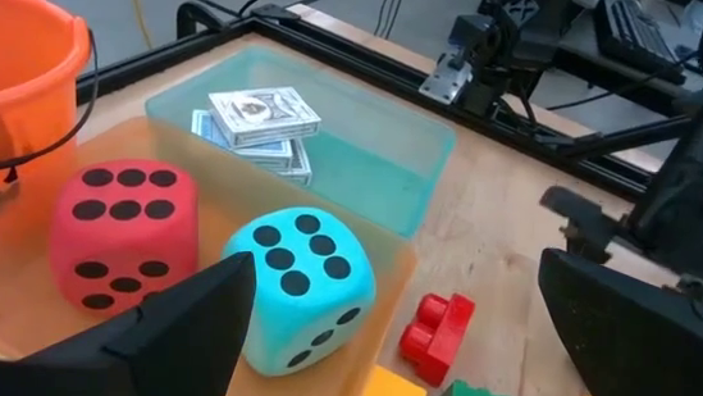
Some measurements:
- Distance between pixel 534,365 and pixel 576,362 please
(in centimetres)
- About 27.9 centimetres.
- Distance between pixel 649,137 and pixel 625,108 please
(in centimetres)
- About 36.9 centimetres.
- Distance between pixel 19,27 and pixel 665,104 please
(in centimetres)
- About 95.2 centimetres.
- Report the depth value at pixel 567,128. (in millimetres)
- About 643 millimetres.
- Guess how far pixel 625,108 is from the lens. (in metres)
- About 0.803 metres.
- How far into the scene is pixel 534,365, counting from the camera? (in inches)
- About 13.1 inches.
